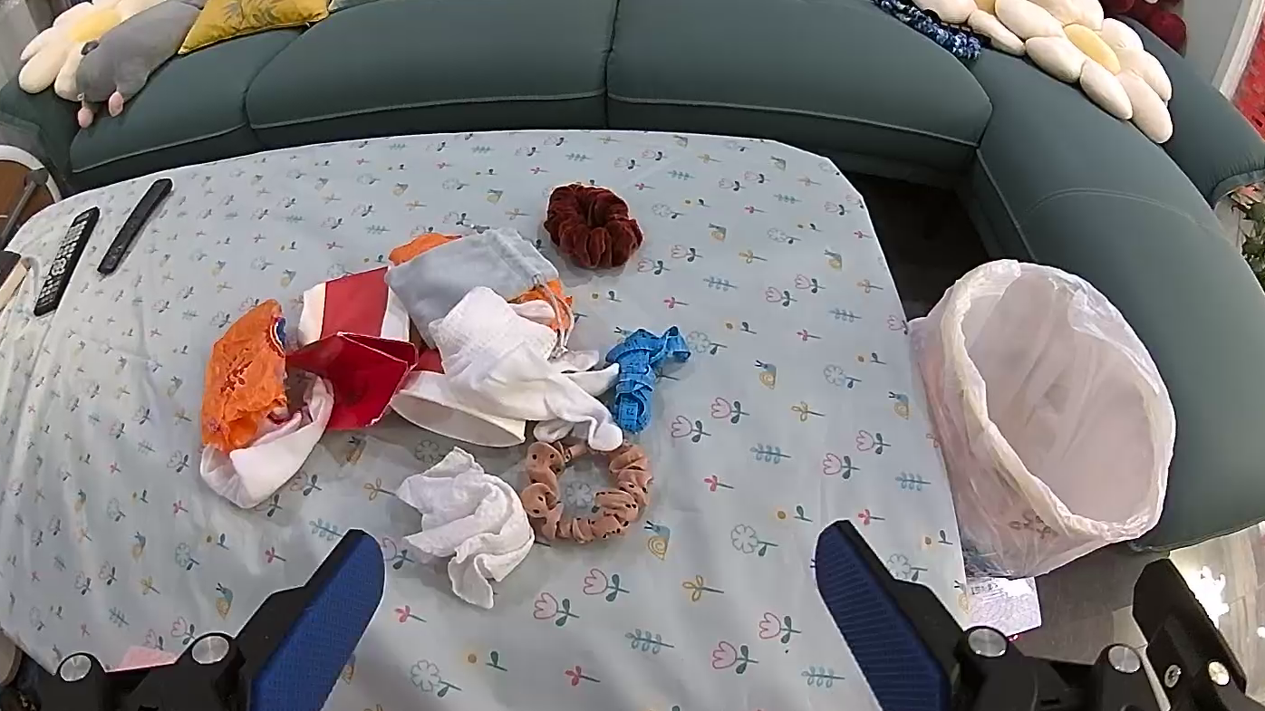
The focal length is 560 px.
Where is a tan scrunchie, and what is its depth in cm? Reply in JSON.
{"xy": [616, 506], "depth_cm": 29.4}
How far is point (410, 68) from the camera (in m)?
0.817
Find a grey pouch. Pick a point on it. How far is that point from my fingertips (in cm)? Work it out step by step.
Where the fingertips would meet: at (593, 515), depth ≈ 13.1 cm
Grey pouch: at (500, 261), depth ≈ 36.0 cm
Ahead = object depth − fingertip depth = 36.0 − 13.1 = 22.9 cm
Right of the fingertips ≈ -6.2 cm
Down from the fingertips ≈ -10.6 cm
Straight-line distance = √(ahead² + right² + down²) = √(22.9² + (-6.2)² + (-10.6)²) = 26.0 cm
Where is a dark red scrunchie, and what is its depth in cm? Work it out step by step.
Location: (591, 224)
Opposite edges: (546, 218), (642, 237)
Apparent size = √((642 − 546)² + (237 − 218)²) = 98 px
True size ≈ 7.5 cm
Depth = focal length × true size / apparent size = 560 × 7.5 / 98 = 42.9 cm
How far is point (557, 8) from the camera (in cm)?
86.0
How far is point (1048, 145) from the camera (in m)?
0.636
